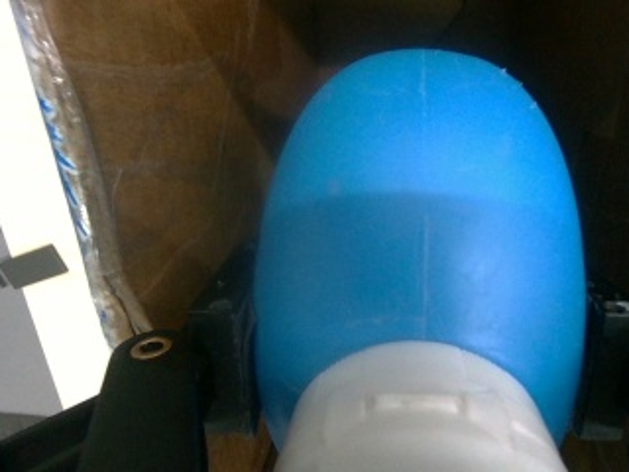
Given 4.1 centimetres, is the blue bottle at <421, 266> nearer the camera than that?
nope
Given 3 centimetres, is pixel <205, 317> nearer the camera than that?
nope
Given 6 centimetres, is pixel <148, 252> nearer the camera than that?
nope
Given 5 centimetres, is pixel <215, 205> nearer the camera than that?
nope
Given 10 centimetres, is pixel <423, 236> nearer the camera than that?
yep
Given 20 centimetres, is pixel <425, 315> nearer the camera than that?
yep
